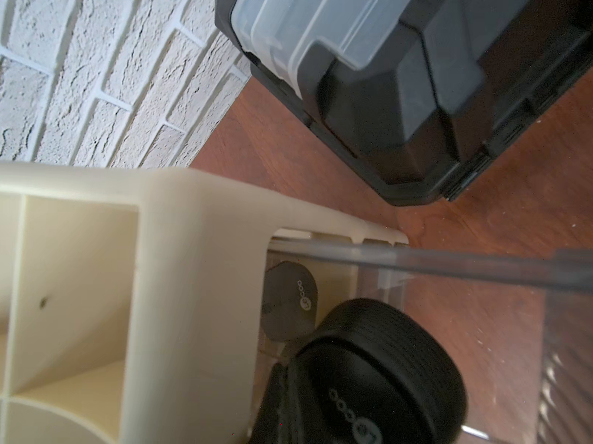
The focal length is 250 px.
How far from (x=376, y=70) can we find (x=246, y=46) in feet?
0.317

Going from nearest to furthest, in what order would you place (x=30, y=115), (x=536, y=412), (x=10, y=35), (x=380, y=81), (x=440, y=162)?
(x=380, y=81) → (x=440, y=162) → (x=536, y=412) → (x=10, y=35) → (x=30, y=115)

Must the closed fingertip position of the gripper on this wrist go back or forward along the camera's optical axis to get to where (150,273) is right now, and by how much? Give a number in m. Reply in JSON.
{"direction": "back", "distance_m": 0.039}

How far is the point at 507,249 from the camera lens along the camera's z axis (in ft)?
0.713

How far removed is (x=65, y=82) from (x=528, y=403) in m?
0.589

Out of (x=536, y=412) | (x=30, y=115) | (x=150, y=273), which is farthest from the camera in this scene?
(x=30, y=115)

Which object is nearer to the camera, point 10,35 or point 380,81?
point 380,81

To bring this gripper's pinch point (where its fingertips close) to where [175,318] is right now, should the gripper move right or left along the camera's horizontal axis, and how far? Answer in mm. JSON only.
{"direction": "left", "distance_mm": 25}

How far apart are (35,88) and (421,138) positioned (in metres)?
0.449

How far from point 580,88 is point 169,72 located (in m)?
0.451

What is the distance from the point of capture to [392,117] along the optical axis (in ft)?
0.362

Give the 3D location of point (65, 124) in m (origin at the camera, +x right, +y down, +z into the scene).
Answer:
(-0.334, -0.131, 0.354)

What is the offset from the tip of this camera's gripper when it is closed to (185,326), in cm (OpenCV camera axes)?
(-2.3, -3.0, -3.7)

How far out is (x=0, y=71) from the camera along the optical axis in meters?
0.284

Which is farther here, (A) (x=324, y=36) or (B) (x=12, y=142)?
(B) (x=12, y=142)

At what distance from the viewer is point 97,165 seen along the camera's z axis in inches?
16.60

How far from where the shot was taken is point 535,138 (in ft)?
0.700

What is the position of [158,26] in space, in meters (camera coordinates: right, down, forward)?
(-0.178, -0.234, 0.321)

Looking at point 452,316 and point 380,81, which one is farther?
point 452,316

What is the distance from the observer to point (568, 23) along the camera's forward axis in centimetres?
11.9

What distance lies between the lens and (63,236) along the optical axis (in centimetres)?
7.3

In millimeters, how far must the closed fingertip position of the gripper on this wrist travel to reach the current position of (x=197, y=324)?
50

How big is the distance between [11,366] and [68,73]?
15.53 inches

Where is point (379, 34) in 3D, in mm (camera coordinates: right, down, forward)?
(34, -72, 105)

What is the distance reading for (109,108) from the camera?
1.195 ft

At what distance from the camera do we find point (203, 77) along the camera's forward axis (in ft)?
1.289

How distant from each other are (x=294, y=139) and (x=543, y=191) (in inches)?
10.37
